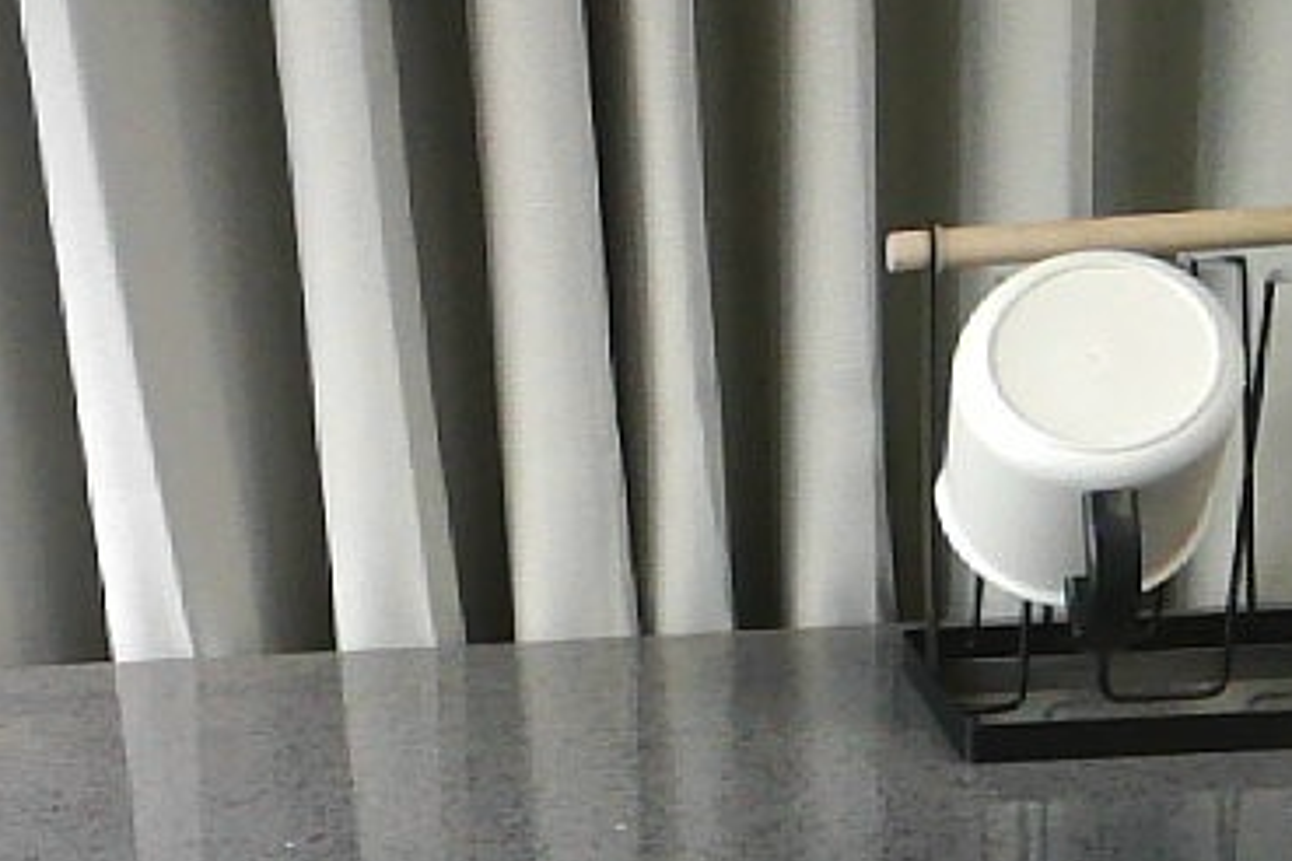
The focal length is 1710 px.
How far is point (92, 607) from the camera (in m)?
0.858
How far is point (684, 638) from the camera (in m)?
0.789
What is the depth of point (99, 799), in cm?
62.5
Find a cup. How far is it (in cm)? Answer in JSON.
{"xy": [1094, 365], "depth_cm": 54.3}
